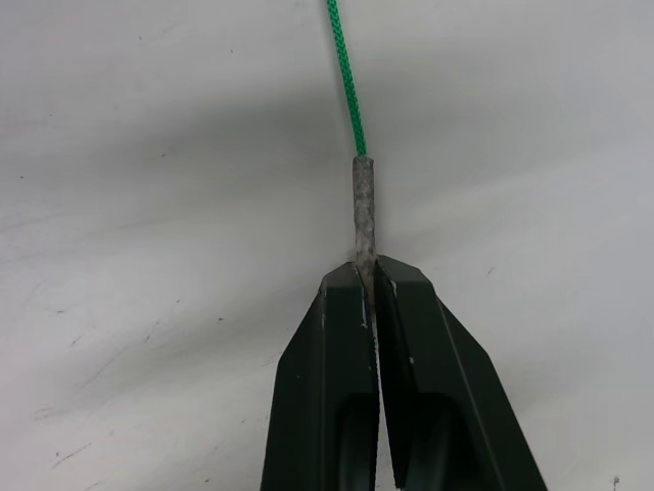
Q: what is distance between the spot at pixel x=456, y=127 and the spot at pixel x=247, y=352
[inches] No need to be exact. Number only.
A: 3
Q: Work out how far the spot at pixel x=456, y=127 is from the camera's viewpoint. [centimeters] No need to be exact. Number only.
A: 10
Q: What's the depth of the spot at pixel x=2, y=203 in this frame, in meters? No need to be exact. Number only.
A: 0.08
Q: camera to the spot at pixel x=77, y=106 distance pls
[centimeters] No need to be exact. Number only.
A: 8
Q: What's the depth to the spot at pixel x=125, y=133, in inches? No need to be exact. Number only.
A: 3
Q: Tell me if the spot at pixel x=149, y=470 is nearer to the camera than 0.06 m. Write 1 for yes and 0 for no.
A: 0
